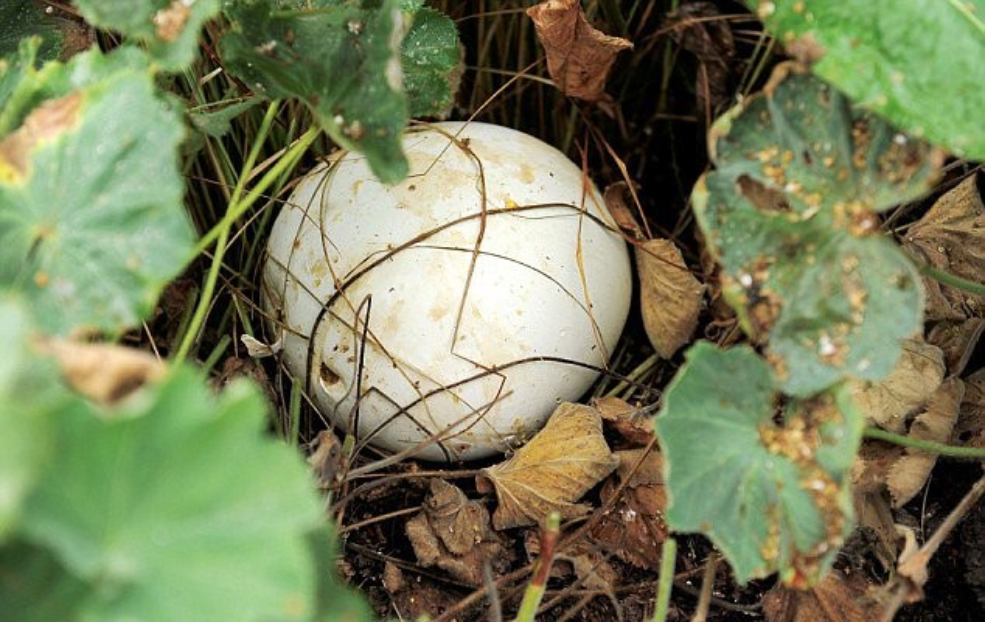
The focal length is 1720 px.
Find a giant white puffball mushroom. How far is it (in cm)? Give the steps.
Location: (446, 291)
Edge pixels: (272, 322), (626, 257)
Span in pixels = sqrt((626 - 272)^2 + (322 - 257)^2) = 360 px
True span ≈ 23.3 cm
Distance = focal length * true span / span in pixels = 1720 * 23.3 / 360 = 111.3 cm
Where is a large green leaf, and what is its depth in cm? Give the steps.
Location: (814, 230)
Edge pixels: (783, 66), (839, 380)
Span in pixels = sqrt((839 - 783)^2 + (380 - 66)^2) = 319 px
True span ≈ 17.3 cm
Distance = focal length * true span / span in pixels = 1720 * 17.3 / 319 = 93.3 cm
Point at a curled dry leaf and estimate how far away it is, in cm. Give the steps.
Location: (953, 251)
Edge pixels: (950, 319), (957, 185)
Span in pixels = sqrt((957 - 950)^2 + (319 - 185)^2) = 134 px
True span ≈ 9.1 cm
Distance = focal length * true span / span in pixels = 1720 * 9.1 / 134 = 116.8 cm
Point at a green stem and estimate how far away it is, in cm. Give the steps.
Location: (224, 238)
Edge pixels: (180, 359), (274, 101)
Span in pixels = sqrt((274 - 180)^2 + (359 - 101)^2) = 275 px
True span ≈ 15.5 cm
Distance = focal length * true span / span in pixels = 1720 * 15.5 / 275 = 96.9 cm
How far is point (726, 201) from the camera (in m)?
0.941
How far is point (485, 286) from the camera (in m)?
1.097
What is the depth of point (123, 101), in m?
0.859
